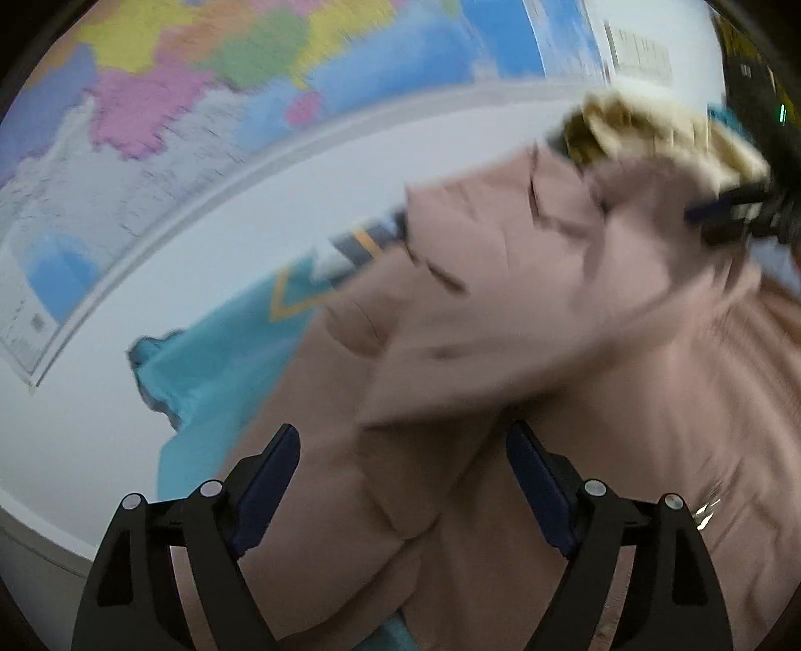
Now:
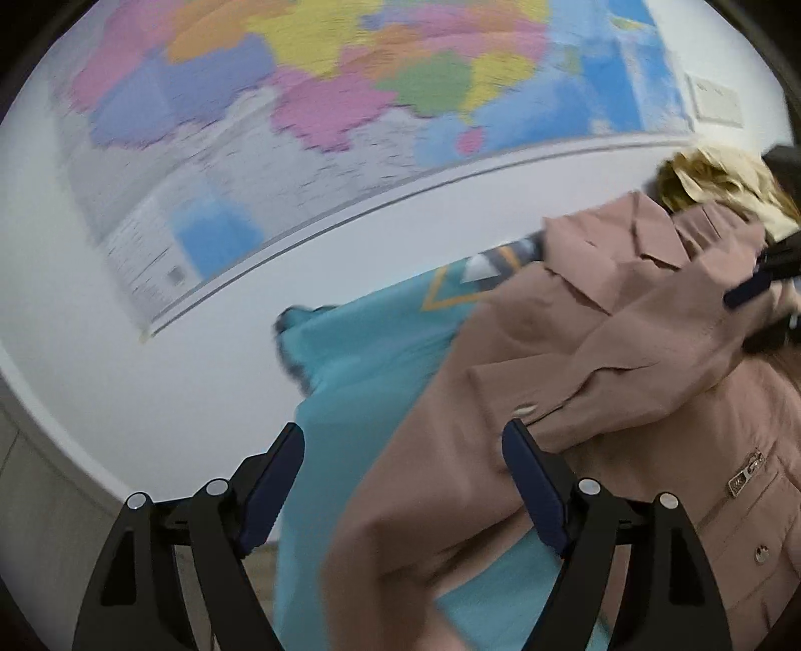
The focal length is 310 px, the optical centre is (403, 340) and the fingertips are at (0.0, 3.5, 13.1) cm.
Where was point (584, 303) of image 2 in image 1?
[457, 293]
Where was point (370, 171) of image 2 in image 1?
[189, 169]
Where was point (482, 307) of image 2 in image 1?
[316, 318]
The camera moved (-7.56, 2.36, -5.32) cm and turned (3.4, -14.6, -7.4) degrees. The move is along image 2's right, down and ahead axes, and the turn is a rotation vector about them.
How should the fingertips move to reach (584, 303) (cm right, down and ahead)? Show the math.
Match in image 1: (457, 293)
Lens distortion: too large to triangulate
Depth by eye: about 26.4 cm
Right of the camera: about 17.8 cm
Down from the camera: about -3.6 cm
From the fingertips = (right, down, depth) - fingertips = (17.8, -3.6, 26.4) - (0.0, 3.5, 13.1) = (17.8, -7.1, 13.3) cm
Between the fingers? no
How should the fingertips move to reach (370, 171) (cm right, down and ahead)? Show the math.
Match in image 1: (189, 169)
Lens distortion: too large to triangulate
Depth by eye: about 28.6 cm
Right of the camera: about -3.4 cm
Down from the camera: about -17.6 cm
From the fingertips = (right, down, depth) - fingertips = (-3.4, -17.6, 28.6) - (0.0, 3.5, 13.1) = (-3.4, -21.1, 15.5) cm
Between the fingers? no
